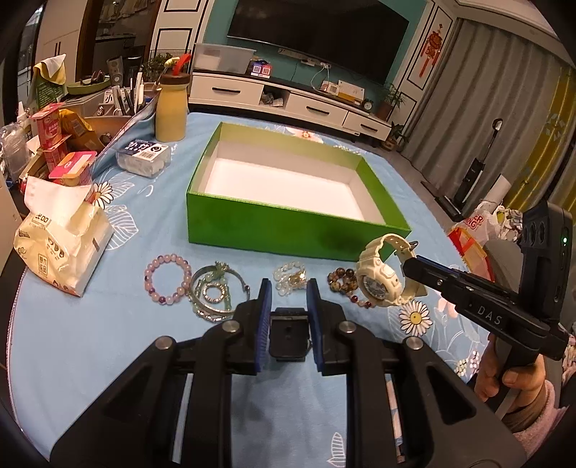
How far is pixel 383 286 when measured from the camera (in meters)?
0.156

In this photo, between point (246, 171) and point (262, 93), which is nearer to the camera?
point (246, 171)

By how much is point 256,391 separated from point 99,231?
8.74 inches

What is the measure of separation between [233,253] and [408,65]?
2.812 metres

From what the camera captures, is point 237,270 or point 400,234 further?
point 400,234

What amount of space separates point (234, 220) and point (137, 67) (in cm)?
45.8

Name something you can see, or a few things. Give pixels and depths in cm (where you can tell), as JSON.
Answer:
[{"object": "tissue pack", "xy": [61, 245]}, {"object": "white watch", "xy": [378, 284], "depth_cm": 15.9}, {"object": "crystal bracelet", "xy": [290, 277]}, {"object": "yellow bottle", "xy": [171, 108], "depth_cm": 33.7}, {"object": "black watch", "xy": [289, 335], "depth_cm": 10.1}, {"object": "pink bead bracelet", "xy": [167, 279]}]

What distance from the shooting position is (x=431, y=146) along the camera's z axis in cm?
211.8

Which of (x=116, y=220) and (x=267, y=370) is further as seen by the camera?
(x=116, y=220)

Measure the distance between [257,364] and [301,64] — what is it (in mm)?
2319

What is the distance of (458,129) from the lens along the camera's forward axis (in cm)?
172.9

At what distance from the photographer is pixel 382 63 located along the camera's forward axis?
1.696 m

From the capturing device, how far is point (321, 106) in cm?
178.6

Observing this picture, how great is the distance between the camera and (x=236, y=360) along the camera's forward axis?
0.198 ft

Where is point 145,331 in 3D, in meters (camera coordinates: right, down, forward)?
(-0.129, 0.093, 0.154)

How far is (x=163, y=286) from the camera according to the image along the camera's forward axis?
0.191 m

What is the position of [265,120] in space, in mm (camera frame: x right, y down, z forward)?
(-198, -976, 1834)

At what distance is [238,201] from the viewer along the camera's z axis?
8.03 inches
